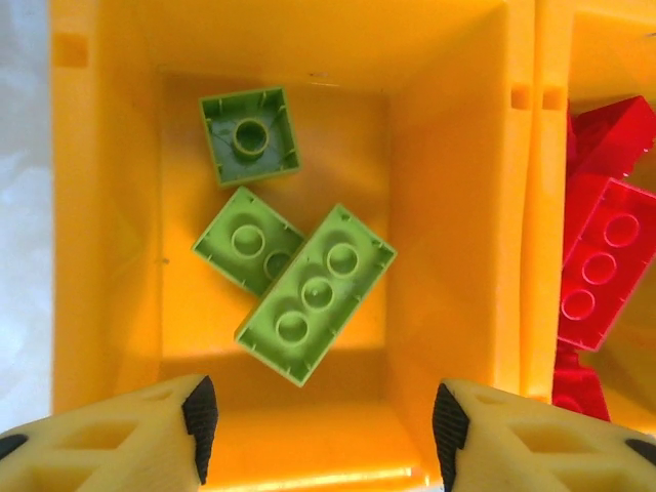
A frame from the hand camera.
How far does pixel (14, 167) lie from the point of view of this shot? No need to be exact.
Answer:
15 cm
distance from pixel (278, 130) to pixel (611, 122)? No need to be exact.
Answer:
15 cm
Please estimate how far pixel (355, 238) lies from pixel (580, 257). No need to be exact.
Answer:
9 cm
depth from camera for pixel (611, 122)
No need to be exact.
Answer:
17 cm
